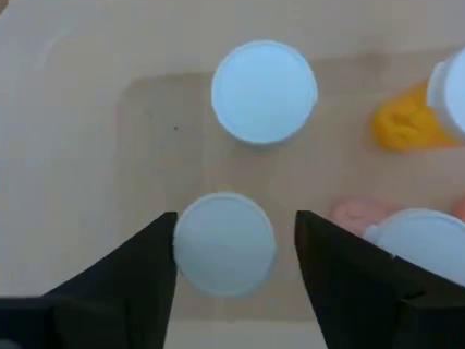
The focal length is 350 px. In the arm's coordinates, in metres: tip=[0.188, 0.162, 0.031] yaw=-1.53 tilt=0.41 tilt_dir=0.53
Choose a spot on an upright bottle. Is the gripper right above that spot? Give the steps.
Upright bottle: pixel (223, 243)
Spot straight below the gripper: (236, 225)
Offset right in the image ≈ -0.001 m
Offset up in the image ≈ -0.002 m
Image right, in the arm's axes = (cos(yaw), sin(yaw)) = (cos(-1.53), sin(-1.53)) = (0.041, -0.999)
Image up, in the arm's axes = (-sin(yaw), cos(yaw)) = (0.999, 0.041)
Move = offset right × image right + offset up × image up = -0.001 × (0.041, -0.999) + (-0.002) × (0.999, 0.041) = (-0.002, 0.001) m
Target = tip + move = (0.188, 0.162) + (-0.002, 0.001) = (0.186, 0.163) m
Length of the move = √((-0.002)² + 0.001²) = 0.002 m
Lined up (within 0.02 m)? 0.002 < 0.02, so yes
